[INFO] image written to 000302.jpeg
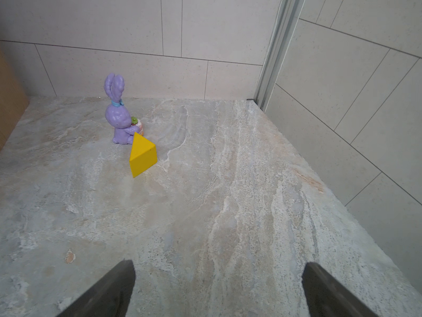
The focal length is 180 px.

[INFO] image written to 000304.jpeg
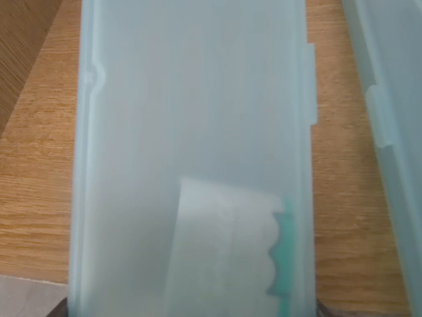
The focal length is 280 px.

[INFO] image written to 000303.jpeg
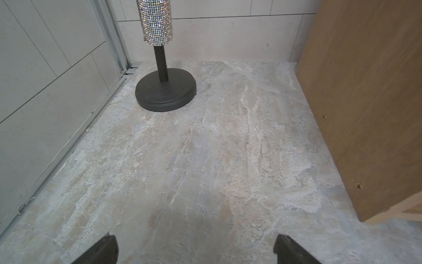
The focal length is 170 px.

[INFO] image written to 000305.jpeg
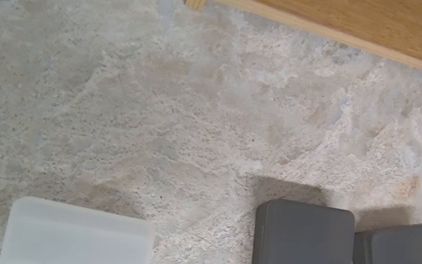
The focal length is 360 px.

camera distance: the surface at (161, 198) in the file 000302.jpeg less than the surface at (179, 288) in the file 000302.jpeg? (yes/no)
No.
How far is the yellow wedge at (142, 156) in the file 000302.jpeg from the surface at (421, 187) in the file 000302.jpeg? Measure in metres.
Around 0.349 metres.
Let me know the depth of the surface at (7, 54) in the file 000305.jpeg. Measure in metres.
Around 0.221 metres.
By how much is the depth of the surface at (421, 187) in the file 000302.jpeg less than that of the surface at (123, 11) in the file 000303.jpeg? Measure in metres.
0.163 metres.
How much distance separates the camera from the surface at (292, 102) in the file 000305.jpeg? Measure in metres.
Around 0.262 metres.
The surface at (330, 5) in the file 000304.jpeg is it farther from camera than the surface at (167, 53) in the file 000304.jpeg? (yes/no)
Yes.
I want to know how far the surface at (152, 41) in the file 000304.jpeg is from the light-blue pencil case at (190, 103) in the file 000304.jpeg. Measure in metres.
Around 0.023 metres.
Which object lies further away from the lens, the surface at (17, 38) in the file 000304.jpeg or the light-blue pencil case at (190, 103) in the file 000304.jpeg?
The surface at (17, 38) in the file 000304.jpeg.
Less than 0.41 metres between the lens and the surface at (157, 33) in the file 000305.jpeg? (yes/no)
Yes.
